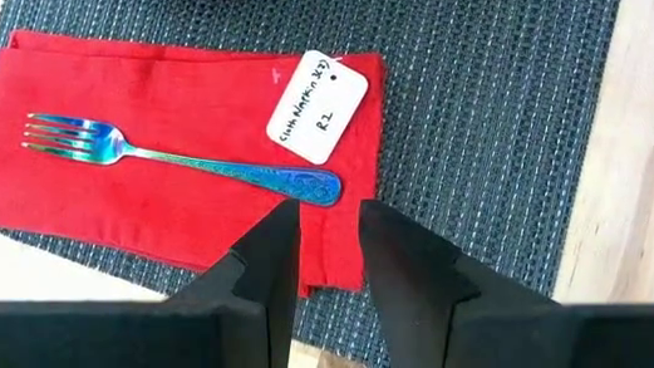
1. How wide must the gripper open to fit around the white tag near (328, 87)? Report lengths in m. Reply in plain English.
The white tag near (328, 87) has a width of 0.035 metres.
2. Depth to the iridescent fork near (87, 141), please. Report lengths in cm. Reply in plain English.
The distance between the lens and the iridescent fork near (87, 141) is 23.1 centimetres.
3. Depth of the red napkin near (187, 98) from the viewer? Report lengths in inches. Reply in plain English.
Measured from the camera, the red napkin near (187, 98) is 8.8 inches away.
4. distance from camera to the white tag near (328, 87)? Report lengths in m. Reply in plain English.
In this image, the depth of the white tag near (328, 87) is roughly 0.202 metres.
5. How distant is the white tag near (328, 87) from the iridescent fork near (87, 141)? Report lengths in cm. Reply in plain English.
The Euclidean distance from the iridescent fork near (87, 141) to the white tag near (328, 87) measures 14.0 centimetres.
